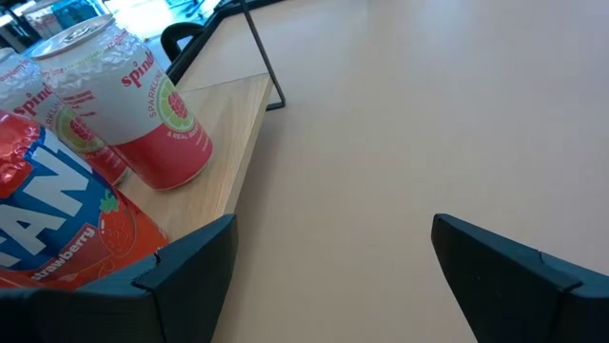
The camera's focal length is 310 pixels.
how far past point [518, 174] is point [429, 17], depth-wise Answer: Point [429, 17] sits 211 mm further back.
quick q: point [153, 235] under 300 mm from the cam? (Y/N) Answer: Y.
In this picture, how far from the camera is point [275, 315]? Answer: Estimated at 211 mm.
Which sits further from the lens, point [137, 139] or point [123, 238]? Answer: point [137, 139]
From this vantage point, how far off is point [160, 89]? Answer: Roughly 216 mm from the viewpoint.
